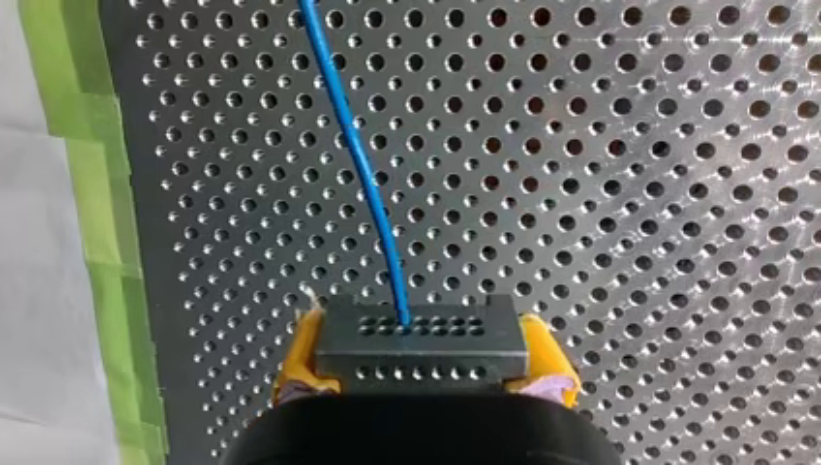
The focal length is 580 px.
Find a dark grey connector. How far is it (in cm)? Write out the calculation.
Pixel: (421, 365)
Edges: (316, 343), (525, 343)
Apparent size = 525 - 316 = 209 px
Physical size ≈ 4.0 cm
Distance from the camera = focal length · physical size / apparent size = 580 · 4.0 / 209 = 11.1 cm
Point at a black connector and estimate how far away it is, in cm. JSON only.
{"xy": [423, 336], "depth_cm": 11.2}
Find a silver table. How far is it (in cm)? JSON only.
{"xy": [628, 194], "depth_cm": 29.4}
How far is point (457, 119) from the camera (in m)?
0.30
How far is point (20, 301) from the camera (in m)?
0.42
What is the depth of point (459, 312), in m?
0.12
